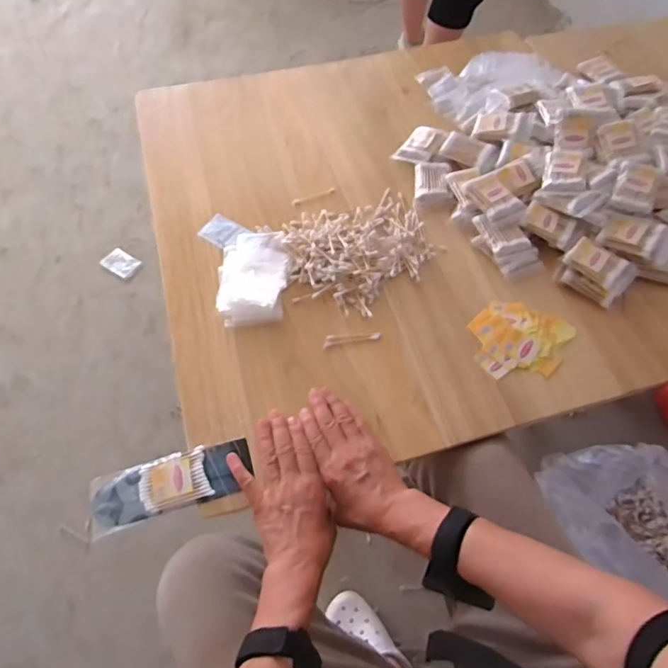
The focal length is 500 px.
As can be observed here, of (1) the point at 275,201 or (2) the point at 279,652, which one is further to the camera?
(1) the point at 275,201

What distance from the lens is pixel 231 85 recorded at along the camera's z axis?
0.924 meters

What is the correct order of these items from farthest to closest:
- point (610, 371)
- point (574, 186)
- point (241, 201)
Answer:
point (241, 201) → point (574, 186) → point (610, 371)

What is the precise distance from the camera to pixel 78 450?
42.94 inches

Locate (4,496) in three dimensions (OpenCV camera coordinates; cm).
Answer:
(-68.1, 33.7, 104.1)

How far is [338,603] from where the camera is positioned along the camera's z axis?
2.977 feet

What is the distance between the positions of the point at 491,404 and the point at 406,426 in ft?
0.357

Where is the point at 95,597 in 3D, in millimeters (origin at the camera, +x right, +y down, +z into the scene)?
(-452, 501, 956)

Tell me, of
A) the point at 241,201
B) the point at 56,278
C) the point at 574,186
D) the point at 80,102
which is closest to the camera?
the point at 574,186

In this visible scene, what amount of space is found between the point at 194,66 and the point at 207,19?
32.2 centimetres

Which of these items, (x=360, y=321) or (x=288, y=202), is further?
(x=288, y=202)

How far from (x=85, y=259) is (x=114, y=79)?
76.9cm

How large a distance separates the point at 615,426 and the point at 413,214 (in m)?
0.737

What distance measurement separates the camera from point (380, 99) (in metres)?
0.911

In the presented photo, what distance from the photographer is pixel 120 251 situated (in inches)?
53.46

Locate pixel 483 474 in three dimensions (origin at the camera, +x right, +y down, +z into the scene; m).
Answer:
(0.170, 0.160, 0.568)

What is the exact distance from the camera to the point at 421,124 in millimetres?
874

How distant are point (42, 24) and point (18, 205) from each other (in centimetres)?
91.8

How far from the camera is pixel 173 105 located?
2.910 feet

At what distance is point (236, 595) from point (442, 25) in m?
1.504

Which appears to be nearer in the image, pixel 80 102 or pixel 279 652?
pixel 279 652

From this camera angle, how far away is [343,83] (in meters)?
0.933

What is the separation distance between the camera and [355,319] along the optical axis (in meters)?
0.678
